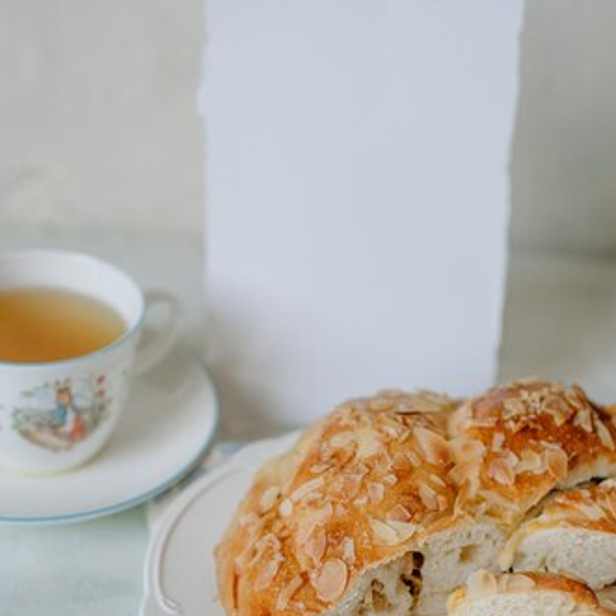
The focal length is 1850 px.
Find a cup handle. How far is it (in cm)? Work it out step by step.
Pixel: (157, 334)
Endpoints: (146, 373), (168, 293)
Apparent span = √((168 − 146)² + (373 − 293)²) = 83 px
Physical span ≈ 3.5 cm
Distance = focal length × physical span / apparent span = 1850 × 3.5 / 83 = 78.0 cm
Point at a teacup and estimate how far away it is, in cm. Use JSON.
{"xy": [43, 389], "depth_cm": 70.2}
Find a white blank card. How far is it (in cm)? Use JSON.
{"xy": [354, 194], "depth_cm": 73.1}
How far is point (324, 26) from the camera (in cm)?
70.5
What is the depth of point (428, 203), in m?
0.731
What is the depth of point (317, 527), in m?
0.647
